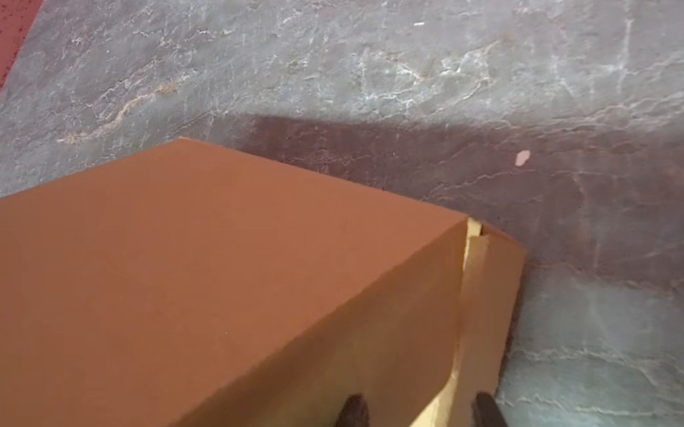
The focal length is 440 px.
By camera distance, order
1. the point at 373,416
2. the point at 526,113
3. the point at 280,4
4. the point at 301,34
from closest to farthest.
the point at 373,416
the point at 526,113
the point at 301,34
the point at 280,4

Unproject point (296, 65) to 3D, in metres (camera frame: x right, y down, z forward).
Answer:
(-0.028, -0.090, 0.286)

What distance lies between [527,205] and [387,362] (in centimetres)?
10.0

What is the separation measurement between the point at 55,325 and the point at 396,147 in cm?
15.6

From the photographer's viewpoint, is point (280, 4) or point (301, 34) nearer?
point (301, 34)

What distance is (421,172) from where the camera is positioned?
8.27 inches

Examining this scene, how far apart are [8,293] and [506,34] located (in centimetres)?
20.1

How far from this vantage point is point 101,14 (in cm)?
49.2

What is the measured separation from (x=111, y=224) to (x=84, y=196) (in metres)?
0.035

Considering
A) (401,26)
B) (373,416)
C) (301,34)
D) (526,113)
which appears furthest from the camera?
(301,34)

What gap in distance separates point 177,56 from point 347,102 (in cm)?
19.5

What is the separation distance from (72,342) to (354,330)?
2.11 inches

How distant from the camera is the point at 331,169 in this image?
24.6 centimetres

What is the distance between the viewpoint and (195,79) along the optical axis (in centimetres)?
35.2

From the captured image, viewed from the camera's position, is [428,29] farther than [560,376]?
Yes

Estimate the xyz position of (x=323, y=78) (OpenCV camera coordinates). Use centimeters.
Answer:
(-1.0, -7.8, 26.8)

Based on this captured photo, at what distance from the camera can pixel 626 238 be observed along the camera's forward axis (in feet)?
0.490

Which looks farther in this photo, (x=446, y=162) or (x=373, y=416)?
(x=446, y=162)

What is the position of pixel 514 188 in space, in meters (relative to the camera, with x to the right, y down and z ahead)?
(0.074, -0.010, 0.180)

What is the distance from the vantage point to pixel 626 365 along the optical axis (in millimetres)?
142

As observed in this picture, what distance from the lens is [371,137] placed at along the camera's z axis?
0.234 m

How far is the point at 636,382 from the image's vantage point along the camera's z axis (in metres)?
0.140

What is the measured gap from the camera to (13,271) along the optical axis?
0.421 feet
